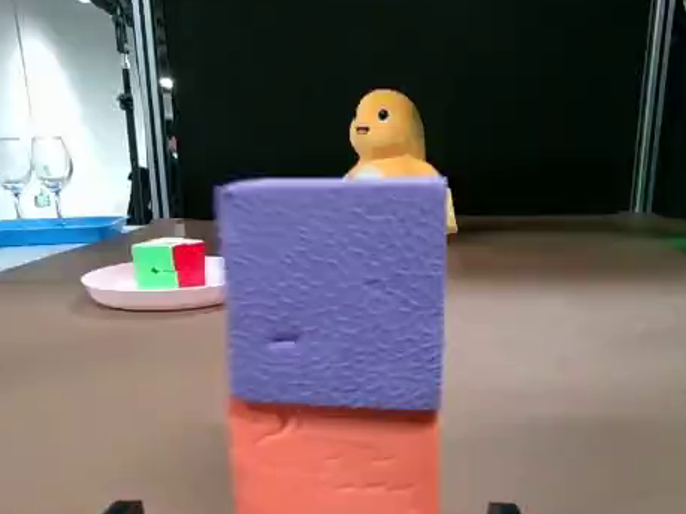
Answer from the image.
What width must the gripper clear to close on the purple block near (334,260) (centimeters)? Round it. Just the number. 6
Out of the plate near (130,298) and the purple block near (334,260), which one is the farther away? plate
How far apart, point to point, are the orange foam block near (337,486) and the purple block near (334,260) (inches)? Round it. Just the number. 3
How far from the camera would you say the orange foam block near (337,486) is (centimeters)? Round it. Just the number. 17
